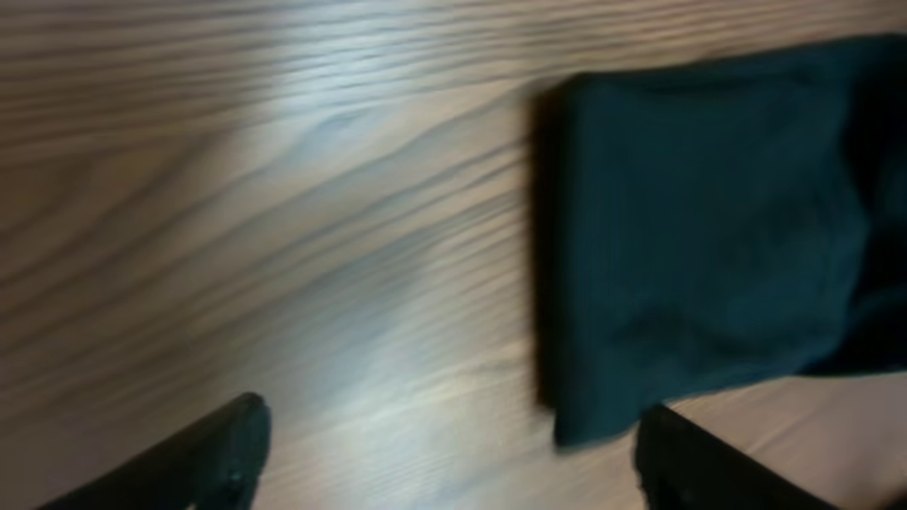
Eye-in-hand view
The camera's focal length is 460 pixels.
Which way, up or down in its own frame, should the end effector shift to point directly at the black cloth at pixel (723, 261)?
Down

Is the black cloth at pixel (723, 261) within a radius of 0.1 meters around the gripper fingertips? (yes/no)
No

